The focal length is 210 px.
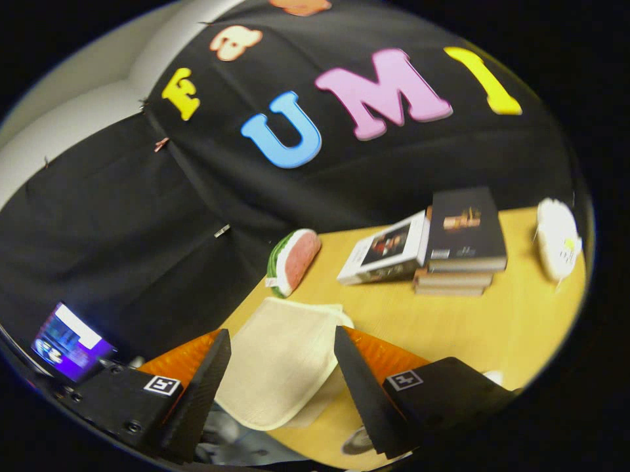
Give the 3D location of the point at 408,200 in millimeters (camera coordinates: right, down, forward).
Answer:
(351, -152, 740)

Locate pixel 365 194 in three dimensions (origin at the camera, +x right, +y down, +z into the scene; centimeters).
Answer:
(19.7, -18.4, 80.4)

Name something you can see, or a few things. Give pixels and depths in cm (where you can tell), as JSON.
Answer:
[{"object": "watermelon-slice toy", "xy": [293, 261], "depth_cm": 69.6}, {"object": "cream shoe", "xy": [280, 364]}, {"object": "lit screen", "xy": [70, 344]}, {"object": "lighter book", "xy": [385, 252], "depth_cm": 50.7}, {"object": "yellow tag", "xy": [569, 244]}, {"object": "wooden table", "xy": [447, 328], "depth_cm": 33.3}]

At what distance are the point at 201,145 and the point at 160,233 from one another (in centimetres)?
55.5

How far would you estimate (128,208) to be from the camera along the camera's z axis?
767 millimetres

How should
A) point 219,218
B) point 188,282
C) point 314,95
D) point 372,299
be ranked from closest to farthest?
point 372,299, point 314,95, point 188,282, point 219,218

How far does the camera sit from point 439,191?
0.661 meters

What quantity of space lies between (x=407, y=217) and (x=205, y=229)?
3.311 ft

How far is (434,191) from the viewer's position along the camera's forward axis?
671 mm

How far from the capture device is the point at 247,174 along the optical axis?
0.919 metres

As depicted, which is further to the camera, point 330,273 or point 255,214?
point 255,214

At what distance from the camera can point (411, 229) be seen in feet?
1.625

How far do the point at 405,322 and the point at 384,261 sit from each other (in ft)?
0.552

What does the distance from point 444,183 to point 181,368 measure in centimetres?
81.9

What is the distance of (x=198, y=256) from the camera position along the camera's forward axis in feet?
3.341

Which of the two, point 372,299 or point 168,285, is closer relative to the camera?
point 372,299

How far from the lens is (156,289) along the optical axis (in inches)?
32.43

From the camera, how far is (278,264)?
0.684 meters
